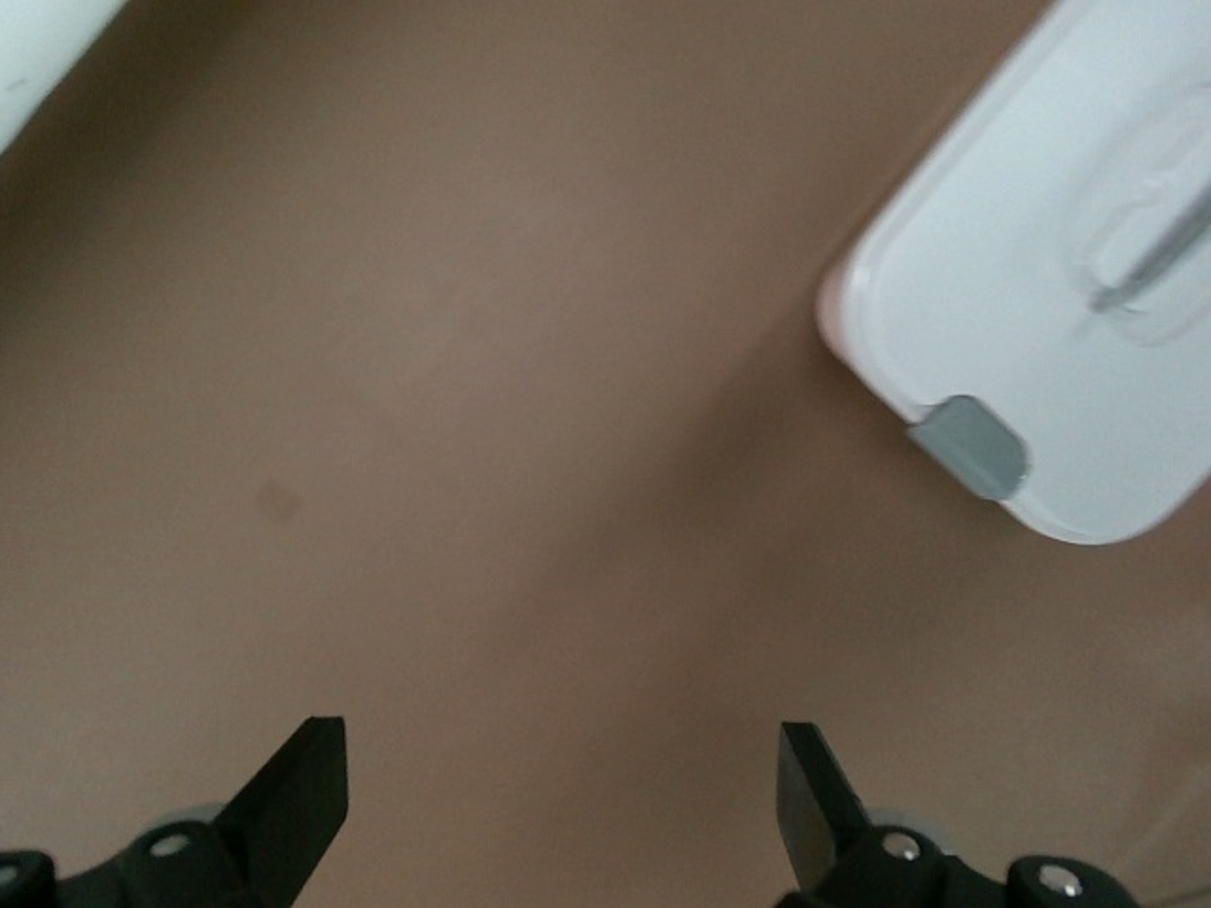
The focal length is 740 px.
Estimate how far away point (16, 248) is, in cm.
48.1
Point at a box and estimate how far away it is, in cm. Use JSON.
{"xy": [1058, 284], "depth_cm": 37.2}
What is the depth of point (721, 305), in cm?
51.5
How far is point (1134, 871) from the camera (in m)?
0.630
